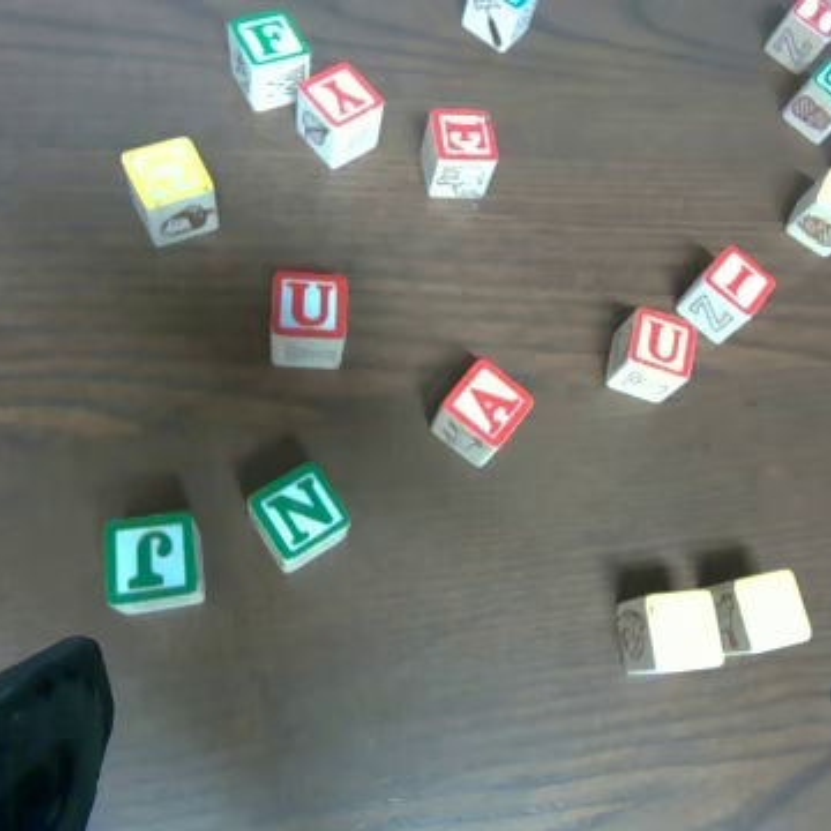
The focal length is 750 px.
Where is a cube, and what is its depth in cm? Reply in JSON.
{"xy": [151, 545], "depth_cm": 26.5}
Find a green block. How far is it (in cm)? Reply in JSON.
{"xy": [301, 515], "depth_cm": 28.1}
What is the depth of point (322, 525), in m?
0.282
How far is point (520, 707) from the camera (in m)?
0.305
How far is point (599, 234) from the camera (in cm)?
39.6
